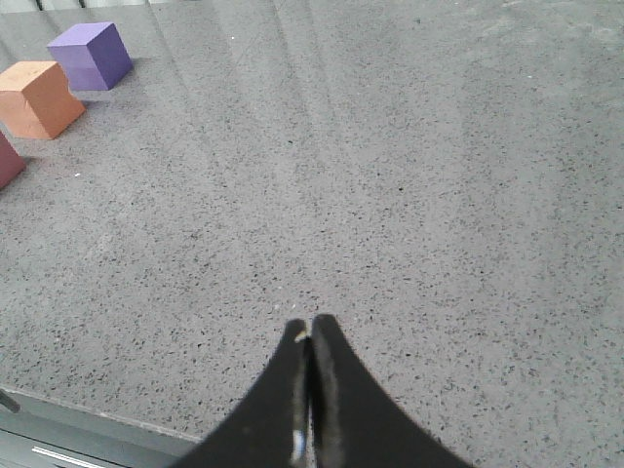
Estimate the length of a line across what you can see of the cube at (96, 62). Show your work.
Physical size ≈ 8.7 cm
Edge pixels: (75, 26), (111, 88)
Size in the image = sqrt((111 - 75)^2 + (88 - 26)^2) = 72 px
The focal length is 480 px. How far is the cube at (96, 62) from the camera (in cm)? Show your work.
Depth = focal length * physical size / size in the image = 480 * 8.7 / 72 = 58.0 cm
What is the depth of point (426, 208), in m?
0.363
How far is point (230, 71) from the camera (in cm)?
58.2
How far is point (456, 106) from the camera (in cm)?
44.8
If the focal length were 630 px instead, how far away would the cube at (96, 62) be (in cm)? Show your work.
Depth = focal length * physical size / size in the image = 630 * 8.7 / 72 = 76.1 cm
